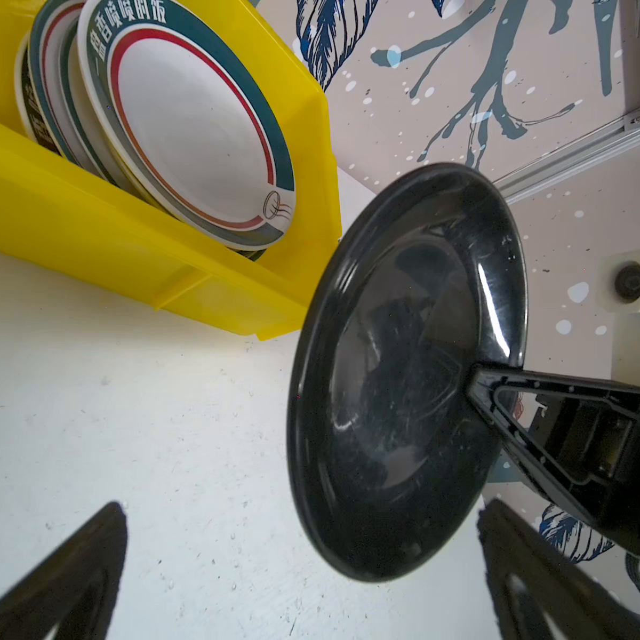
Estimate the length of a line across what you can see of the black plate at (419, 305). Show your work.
Physical size ≈ 14.6 cm
Edges: (350, 576), (461, 165)
Size in pixels = sqrt((461 - 350)^2 + (576 - 165)^2) = 426 px
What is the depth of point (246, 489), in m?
0.280
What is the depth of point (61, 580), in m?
0.070
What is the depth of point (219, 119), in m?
0.290
